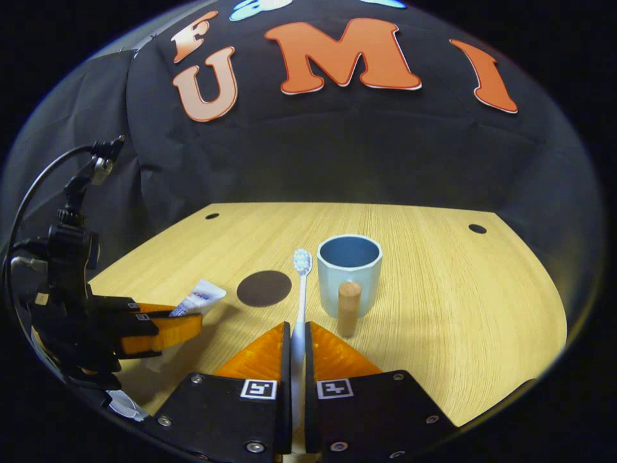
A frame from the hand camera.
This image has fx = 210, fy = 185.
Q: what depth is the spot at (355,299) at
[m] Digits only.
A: 0.171
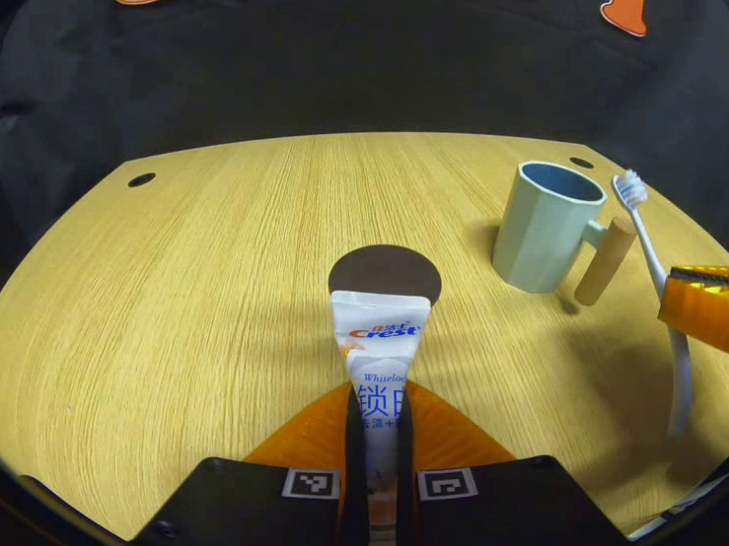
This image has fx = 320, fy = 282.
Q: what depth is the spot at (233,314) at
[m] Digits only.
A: 0.248
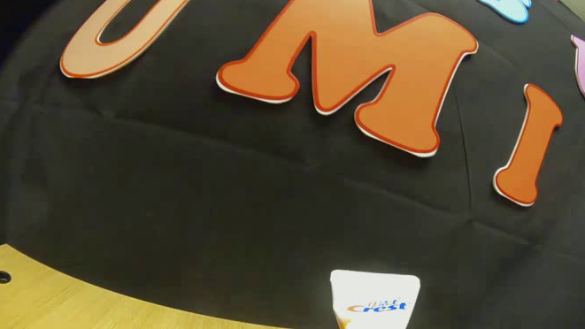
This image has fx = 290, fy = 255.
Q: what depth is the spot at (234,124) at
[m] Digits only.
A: 0.409
